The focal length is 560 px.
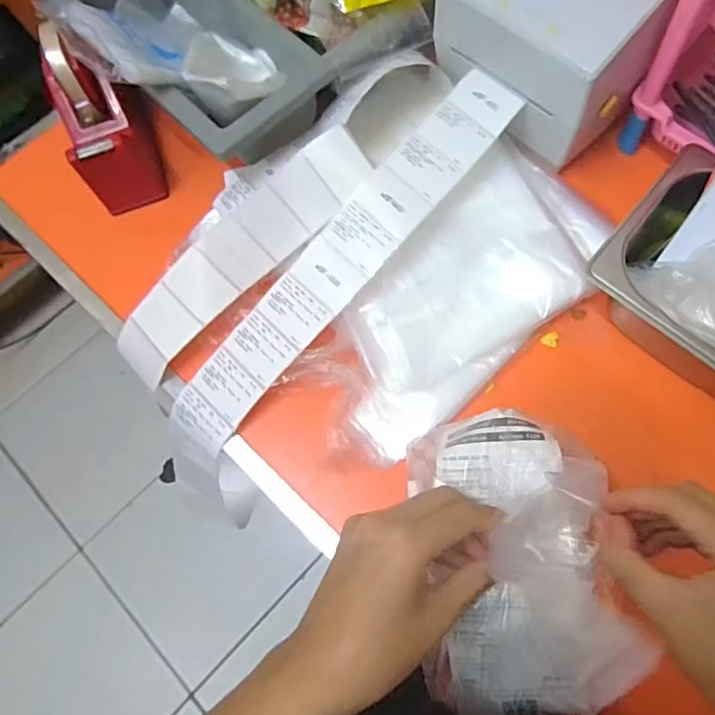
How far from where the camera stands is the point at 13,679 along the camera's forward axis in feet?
4.373

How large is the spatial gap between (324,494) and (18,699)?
1.237 metres

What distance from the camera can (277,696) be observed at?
28.3cm

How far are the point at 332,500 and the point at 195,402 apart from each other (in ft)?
0.479

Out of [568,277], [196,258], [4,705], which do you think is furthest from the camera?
[4,705]

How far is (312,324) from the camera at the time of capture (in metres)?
0.491

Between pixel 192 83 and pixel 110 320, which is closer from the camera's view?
pixel 192 83

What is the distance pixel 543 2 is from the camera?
0.409 m

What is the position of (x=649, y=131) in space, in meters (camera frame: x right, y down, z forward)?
(0.298, -0.231, 0.522)

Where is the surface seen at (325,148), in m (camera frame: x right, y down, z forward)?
(-0.026, -0.186, 0.492)

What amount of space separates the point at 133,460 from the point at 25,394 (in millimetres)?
304

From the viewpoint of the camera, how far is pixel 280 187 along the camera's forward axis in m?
0.510

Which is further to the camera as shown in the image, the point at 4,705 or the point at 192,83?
the point at 4,705

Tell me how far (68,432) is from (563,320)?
1270 millimetres

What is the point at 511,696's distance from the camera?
334 millimetres

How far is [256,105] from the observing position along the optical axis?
0.495 meters

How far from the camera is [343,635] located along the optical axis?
0.279 metres

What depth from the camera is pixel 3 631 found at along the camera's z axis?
1309 millimetres

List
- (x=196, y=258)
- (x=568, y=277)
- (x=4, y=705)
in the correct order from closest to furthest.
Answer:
(x=568, y=277), (x=196, y=258), (x=4, y=705)

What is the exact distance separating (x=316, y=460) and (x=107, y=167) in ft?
1.052

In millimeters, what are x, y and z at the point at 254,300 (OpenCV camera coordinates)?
(-89, -54, 523)

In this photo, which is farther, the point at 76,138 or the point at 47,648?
the point at 47,648

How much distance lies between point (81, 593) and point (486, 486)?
129.6 centimetres
